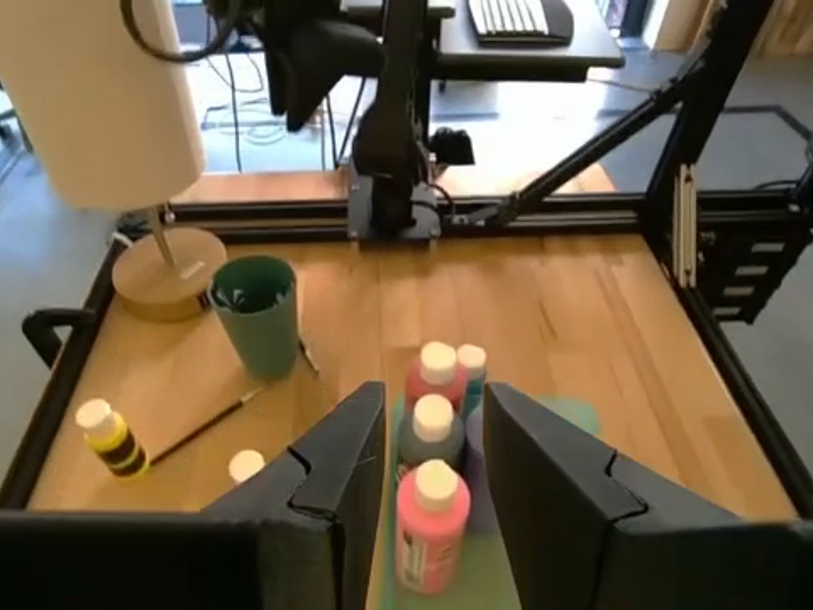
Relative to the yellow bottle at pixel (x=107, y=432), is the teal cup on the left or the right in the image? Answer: Right.
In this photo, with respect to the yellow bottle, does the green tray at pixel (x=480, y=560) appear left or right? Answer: Right.
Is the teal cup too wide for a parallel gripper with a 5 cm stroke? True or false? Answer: True.
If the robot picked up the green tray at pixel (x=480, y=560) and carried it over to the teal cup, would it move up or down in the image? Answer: Up.
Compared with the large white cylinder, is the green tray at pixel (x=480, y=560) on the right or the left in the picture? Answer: Right.
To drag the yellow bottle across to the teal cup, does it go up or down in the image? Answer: Up.
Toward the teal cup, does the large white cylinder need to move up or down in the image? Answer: Down.
